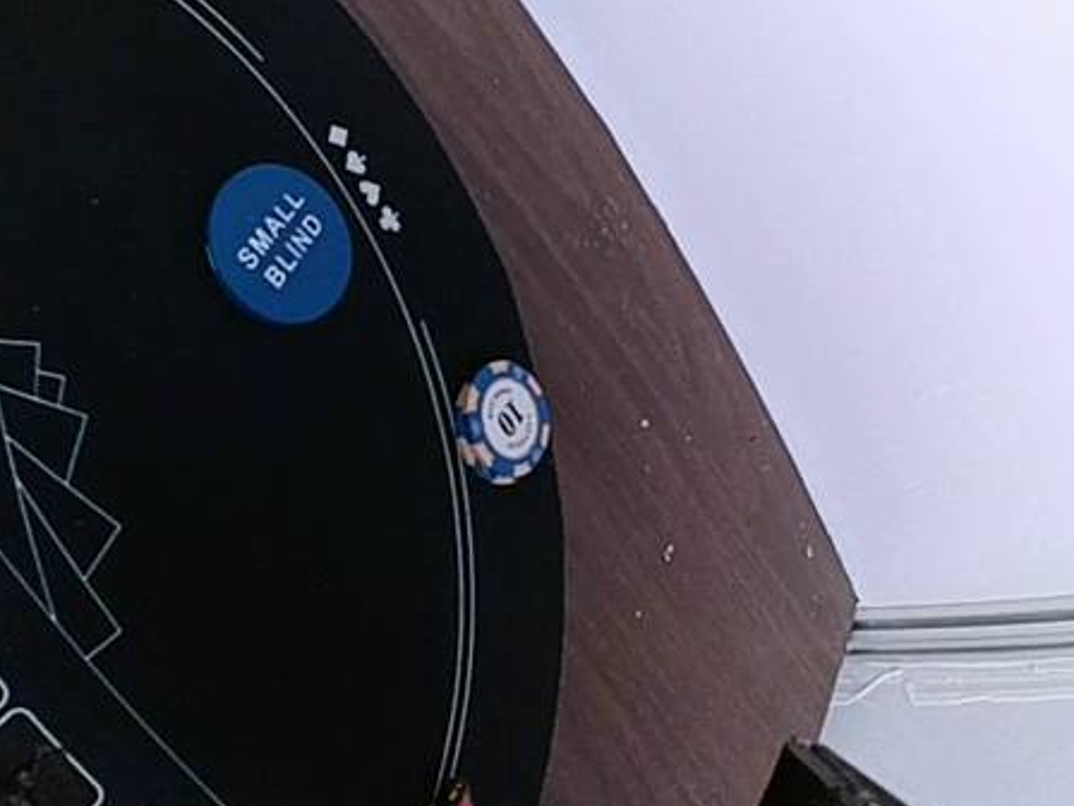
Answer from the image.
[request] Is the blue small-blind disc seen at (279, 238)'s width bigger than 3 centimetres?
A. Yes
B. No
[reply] A. Yes
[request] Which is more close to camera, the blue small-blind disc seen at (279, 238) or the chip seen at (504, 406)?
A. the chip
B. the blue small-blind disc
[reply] B. the blue small-blind disc
